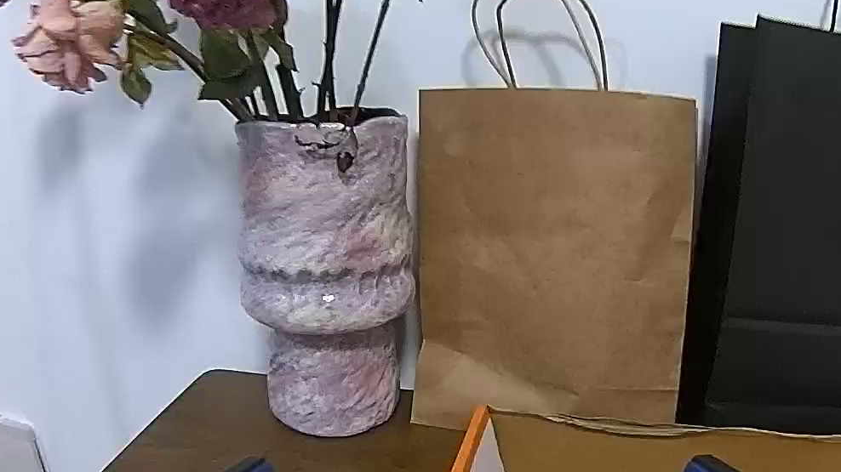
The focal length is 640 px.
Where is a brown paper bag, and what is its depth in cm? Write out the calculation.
Pixel: (552, 199)
Endpoints: (418, 198), (692, 203)
Apparent span = √((692 - 418)² + (203 - 198)²) = 274 px
True span ≈ 20.3 cm
Depth = focal length × true span / apparent span = 640 × 20.3 / 274 = 47.4 cm
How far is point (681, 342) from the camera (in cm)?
45.3
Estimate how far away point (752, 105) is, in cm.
35.9
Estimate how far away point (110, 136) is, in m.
0.539
